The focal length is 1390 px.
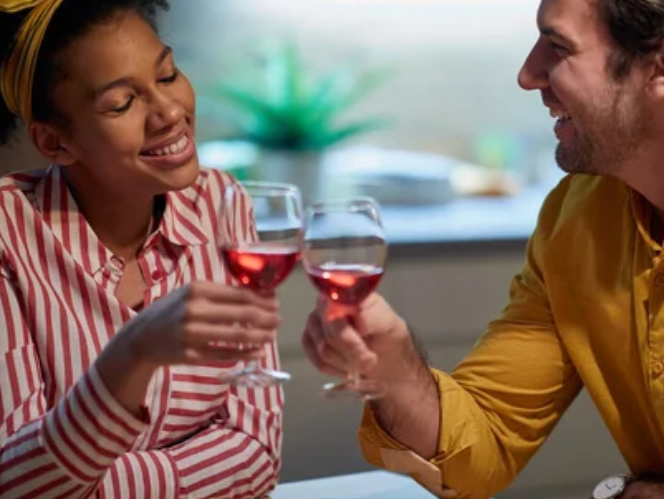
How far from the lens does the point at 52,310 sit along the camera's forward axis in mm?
1781

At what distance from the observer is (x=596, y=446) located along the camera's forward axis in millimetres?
3494

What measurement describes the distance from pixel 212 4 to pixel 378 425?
186 centimetres

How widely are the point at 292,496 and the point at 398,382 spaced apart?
23cm

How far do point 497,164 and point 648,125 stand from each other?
7.29 feet

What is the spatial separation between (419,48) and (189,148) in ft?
6.81

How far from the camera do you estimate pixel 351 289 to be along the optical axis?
4.86 feet

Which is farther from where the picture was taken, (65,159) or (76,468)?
(65,159)

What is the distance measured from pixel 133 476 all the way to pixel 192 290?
389 millimetres

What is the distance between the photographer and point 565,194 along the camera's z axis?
192 centimetres

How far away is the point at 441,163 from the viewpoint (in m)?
3.88

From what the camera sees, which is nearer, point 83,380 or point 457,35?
point 83,380

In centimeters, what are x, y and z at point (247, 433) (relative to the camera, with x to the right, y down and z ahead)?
(-12, 25, 191)

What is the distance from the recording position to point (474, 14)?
392 centimetres

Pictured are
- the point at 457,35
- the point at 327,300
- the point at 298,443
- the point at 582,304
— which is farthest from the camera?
the point at 457,35

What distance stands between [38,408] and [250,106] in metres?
1.78

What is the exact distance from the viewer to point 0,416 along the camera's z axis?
65.8 inches

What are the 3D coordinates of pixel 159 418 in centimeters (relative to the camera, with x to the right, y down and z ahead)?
(-23, 23, 186)

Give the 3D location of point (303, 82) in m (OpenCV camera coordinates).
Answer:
(-0.07, -0.42, 3.51)

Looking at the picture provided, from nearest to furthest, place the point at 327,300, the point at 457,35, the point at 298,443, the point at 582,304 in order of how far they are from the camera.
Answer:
the point at 327,300
the point at 582,304
the point at 298,443
the point at 457,35

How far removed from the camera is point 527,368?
1.88 metres

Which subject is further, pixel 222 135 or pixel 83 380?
pixel 222 135

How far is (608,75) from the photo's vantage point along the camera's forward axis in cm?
173
